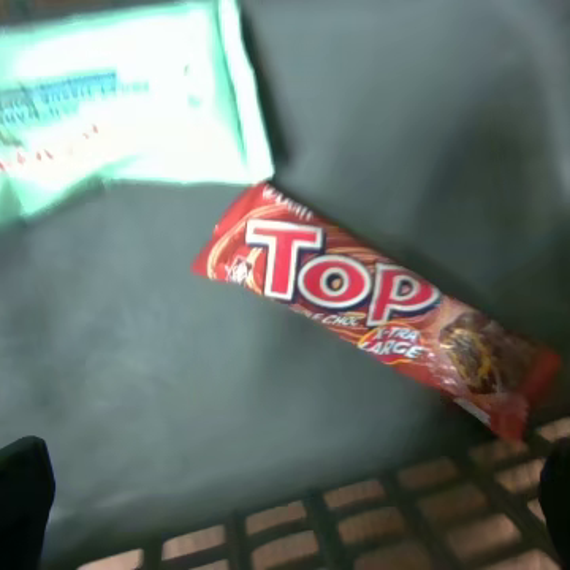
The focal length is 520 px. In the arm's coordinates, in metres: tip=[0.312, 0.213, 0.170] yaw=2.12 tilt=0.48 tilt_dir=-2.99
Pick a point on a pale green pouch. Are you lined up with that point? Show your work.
Pale green pouch: pixel (86, 100)
Going straight down, the gripper lands at: (226, 352)
Error right in the image ≈ -0.058 m
Error up in the image ≈ 0.102 m
Image right, in the arm's axes = (cos(yaw), sin(yaw)) = (cos(2.12), sin(2.12)) = (-0.522, 0.853)
Image up, in the arm's axes = (-sin(yaw), cos(yaw)) = (-0.853, -0.522)
Move = error right × image right + error up × image up = -0.058 × (-0.522, 0.853) + 0.102 × (-0.853, -0.522) = (-0.057, -0.103) m
New position = tip + move = (0.312, 0.213) + (-0.057, -0.103) = (0.255, 0.110) m
Length of the move = √((-0.057)² + (-0.103)²) = 0.118 m
Lined up (within 0.02 m)? 0.118 ≥ 0.02, so no
